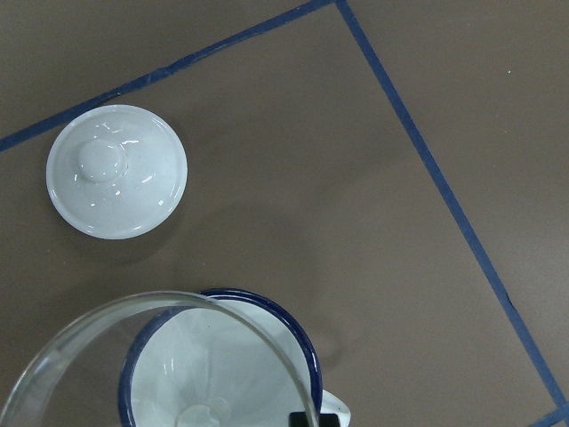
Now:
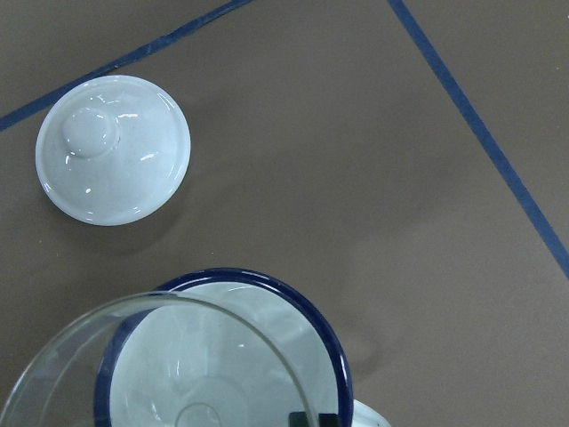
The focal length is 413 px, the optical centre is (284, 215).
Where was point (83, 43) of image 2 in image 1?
[87, 69]
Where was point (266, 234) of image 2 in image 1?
[250, 249]
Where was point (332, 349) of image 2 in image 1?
[307, 352]
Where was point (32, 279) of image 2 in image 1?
[41, 284]
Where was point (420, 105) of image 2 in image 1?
[384, 142]
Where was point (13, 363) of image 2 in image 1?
[25, 358]
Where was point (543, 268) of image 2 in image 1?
[476, 282]
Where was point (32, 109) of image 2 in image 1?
[39, 129]
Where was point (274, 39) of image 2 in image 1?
[261, 77]
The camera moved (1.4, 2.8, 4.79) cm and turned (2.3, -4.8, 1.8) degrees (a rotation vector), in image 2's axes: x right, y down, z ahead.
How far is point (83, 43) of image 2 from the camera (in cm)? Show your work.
Match in image 1: (87, 69)
Lens distortion: small
With the camera's turn undone = (87, 69) rotated by (-2.3, 4.8, -1.8) degrees = (126, 98)
Parallax in y = 98 - 43 = 55 px
Pixels from centre = 98 - 215 = -117 px
Depth = (focal length * move down - pixels from centre * move ahead) / parallax = (413 * 2.8 - (-117) * 4.79) / 55 = (1156.4 - (-560.43)) / 55 = 1716.83 / 55 = 31.2 cm
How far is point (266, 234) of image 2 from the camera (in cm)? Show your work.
Match in image 1: (250, 249)
Lens distortion: small
With the camera's turn undone = (250, 249) rotated by (-2.3, 4.8, -1.8) degrees = (286, 266)
Parallax in y = 266 - 234 = 32 px
Pixels from centre = 266 - 215 = 51 px
Depth = (focal length * move down - pixels from centre * move ahead) / parallax = (413 * 2.8 - 51 * 4.79) / 32 = (1156.4 - 244.29) / 32 = 912.11 / 32 = 28.5 cm
